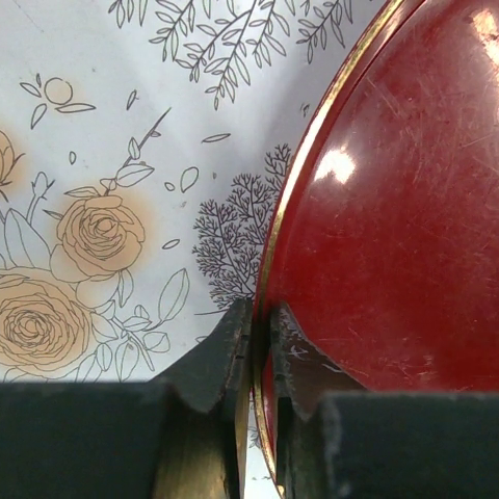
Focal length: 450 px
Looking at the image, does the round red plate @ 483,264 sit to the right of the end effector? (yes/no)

Yes

